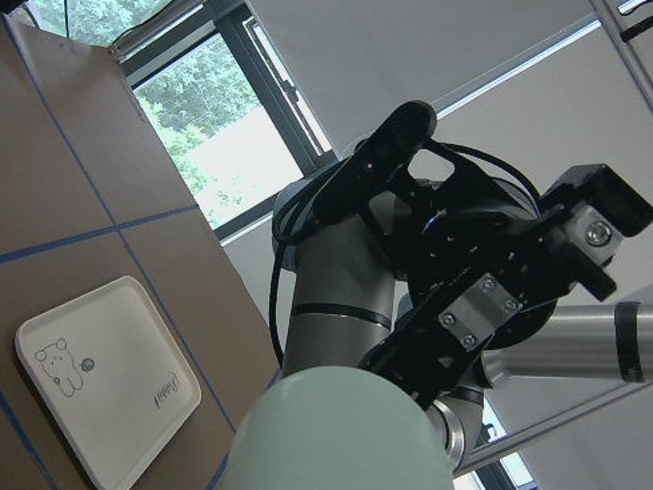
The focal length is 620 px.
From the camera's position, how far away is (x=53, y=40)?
1.120 meters

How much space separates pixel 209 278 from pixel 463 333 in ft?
3.305

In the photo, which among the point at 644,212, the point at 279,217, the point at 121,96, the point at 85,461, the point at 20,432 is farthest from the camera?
the point at 121,96

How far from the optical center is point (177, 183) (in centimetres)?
134.0

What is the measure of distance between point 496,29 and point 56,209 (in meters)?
1.965

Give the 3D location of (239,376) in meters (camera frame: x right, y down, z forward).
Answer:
(-0.161, 0.241, 1.139)

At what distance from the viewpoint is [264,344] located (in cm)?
133.7

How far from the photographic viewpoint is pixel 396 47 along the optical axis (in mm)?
2434

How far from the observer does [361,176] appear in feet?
1.169

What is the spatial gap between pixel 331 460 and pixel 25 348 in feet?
2.016

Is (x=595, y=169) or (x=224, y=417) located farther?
(x=224, y=417)

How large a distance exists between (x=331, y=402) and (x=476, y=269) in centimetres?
12.9

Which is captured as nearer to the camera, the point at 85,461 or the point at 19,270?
the point at 85,461

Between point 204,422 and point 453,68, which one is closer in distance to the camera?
point 204,422

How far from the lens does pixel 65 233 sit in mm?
850

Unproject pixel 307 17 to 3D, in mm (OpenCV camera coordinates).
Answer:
(-78, -914, 2459)

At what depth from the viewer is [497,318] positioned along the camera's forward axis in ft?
0.894

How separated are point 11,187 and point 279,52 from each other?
1.877 metres

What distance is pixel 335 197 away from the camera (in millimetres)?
364

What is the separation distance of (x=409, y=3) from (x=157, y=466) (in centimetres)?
208.6

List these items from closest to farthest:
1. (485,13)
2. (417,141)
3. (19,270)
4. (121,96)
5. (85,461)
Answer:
1. (417,141)
2. (85,461)
3. (19,270)
4. (121,96)
5. (485,13)

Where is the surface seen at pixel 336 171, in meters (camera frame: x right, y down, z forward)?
(0.006, -0.044, 0.370)

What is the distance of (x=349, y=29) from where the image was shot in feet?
8.032
